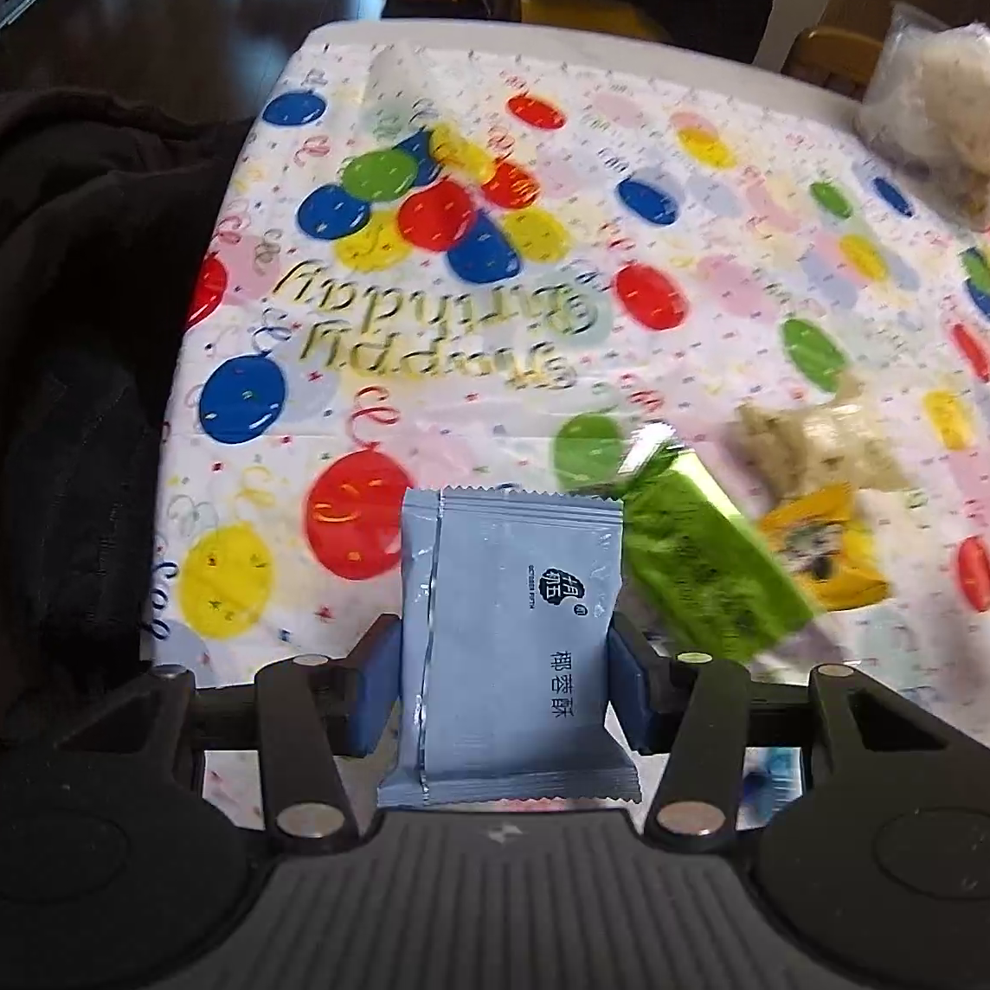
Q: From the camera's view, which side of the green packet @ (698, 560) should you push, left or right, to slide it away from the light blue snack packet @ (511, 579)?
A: Left.
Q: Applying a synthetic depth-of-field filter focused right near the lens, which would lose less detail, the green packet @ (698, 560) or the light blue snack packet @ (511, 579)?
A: The light blue snack packet.
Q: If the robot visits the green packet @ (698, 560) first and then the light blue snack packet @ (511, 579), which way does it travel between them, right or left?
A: Left.
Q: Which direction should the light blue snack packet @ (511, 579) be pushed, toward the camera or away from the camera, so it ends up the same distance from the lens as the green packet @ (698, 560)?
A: Away from the camera.
